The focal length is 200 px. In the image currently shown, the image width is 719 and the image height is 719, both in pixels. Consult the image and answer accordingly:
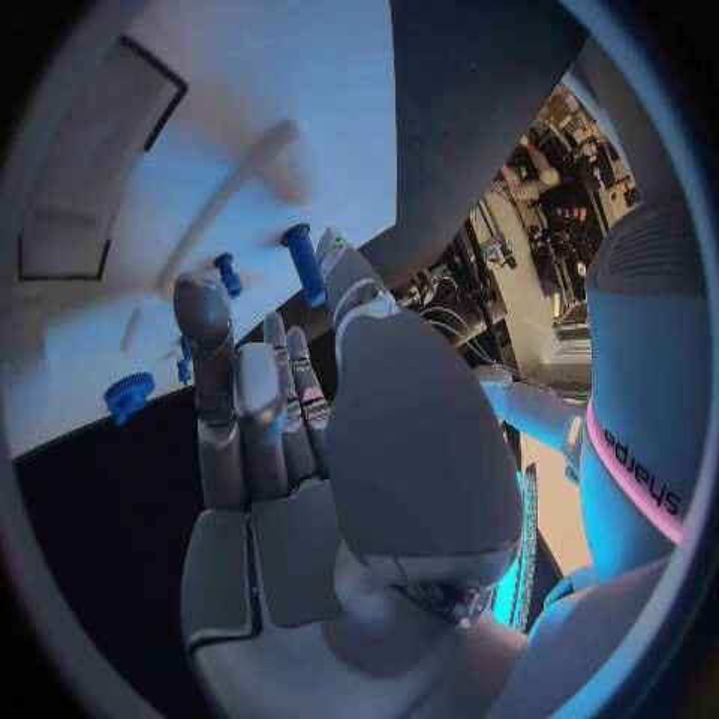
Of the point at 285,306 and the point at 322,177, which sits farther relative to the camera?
the point at 285,306

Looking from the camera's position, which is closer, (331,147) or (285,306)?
(331,147)

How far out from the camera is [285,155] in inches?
2.89

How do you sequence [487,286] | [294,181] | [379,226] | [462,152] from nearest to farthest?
[294,181]
[462,152]
[379,226]
[487,286]

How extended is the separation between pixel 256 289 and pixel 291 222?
0.246 ft

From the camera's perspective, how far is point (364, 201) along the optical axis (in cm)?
14.6

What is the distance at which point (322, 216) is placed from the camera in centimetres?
13.3

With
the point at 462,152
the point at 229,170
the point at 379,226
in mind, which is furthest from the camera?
the point at 379,226

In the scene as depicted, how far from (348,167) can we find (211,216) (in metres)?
0.081

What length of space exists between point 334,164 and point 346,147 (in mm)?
11

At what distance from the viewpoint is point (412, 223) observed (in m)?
0.242

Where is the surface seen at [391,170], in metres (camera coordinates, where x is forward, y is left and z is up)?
(0.124, -0.028, 0.113)

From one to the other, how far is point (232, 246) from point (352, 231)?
115 mm

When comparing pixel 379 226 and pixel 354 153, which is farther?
pixel 379 226

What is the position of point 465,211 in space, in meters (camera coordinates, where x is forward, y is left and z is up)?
(0.284, -0.193, 0.205)

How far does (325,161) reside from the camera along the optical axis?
9.0 centimetres

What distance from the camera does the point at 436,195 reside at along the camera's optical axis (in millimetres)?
193

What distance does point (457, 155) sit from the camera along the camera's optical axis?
133 mm

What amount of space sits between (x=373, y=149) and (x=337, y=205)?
4.5 cm

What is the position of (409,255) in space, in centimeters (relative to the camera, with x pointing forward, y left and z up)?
(37.8, -11.2, 16.8)

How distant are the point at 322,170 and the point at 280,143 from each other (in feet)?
0.113

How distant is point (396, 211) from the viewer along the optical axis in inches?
7.51

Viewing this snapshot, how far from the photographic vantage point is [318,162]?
89mm
